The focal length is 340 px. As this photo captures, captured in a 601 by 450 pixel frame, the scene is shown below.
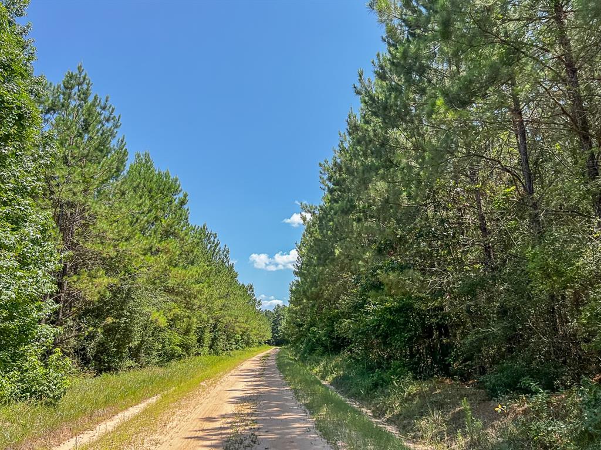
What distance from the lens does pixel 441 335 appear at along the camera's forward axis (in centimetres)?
1220

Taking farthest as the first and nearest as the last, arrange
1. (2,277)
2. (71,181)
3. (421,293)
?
(71,181)
(421,293)
(2,277)

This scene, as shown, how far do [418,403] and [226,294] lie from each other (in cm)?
3580

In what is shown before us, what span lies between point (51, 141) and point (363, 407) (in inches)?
527

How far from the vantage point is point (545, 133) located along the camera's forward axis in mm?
7477

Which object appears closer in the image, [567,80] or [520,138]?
[567,80]

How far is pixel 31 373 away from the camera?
31.4 ft

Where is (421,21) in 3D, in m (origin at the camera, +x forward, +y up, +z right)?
(6.94, 4.17, 2.48)

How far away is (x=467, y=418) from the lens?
22.9ft

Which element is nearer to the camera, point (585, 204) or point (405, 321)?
point (585, 204)

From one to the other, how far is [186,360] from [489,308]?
25.5 m

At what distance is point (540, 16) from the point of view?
5.86 metres

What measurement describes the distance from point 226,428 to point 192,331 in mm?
24795

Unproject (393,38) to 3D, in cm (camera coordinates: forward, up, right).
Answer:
(820, 452, 225)

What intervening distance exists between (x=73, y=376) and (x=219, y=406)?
24.9 ft

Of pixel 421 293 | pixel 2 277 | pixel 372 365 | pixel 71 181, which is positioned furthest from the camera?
pixel 372 365

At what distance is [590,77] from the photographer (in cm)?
618

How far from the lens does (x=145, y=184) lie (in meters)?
21.2

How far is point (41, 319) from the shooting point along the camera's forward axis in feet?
32.3

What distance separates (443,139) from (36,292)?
10390 millimetres

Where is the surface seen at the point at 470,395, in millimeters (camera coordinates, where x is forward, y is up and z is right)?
(8812, -4454, 4423)

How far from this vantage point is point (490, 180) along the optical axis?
10.5 meters

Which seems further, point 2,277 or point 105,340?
point 105,340
